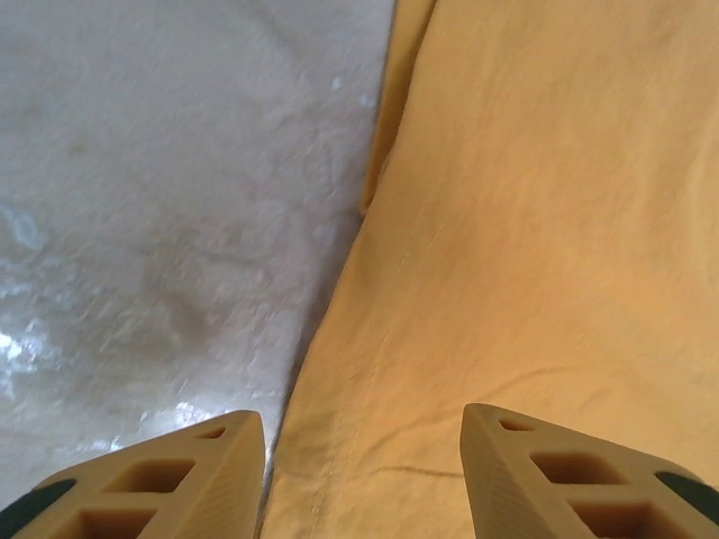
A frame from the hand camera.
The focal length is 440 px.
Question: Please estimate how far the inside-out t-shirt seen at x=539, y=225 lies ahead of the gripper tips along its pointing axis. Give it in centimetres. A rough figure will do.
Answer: Close to 7 centimetres.

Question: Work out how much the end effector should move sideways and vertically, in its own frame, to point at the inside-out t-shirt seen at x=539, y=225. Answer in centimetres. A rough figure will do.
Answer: The sideways and vertical offset from the gripper's axis to the inside-out t-shirt seen at x=539, y=225 is 6 centimetres right and 2 centimetres up.

